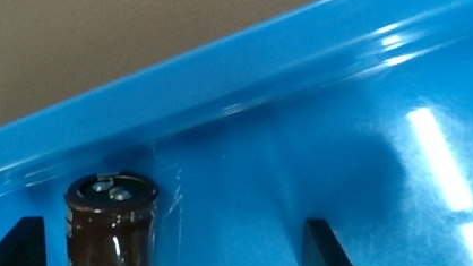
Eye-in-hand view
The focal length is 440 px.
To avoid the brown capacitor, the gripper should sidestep right.
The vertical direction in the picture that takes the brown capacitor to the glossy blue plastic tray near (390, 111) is up.
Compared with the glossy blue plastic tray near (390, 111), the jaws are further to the left in the image.
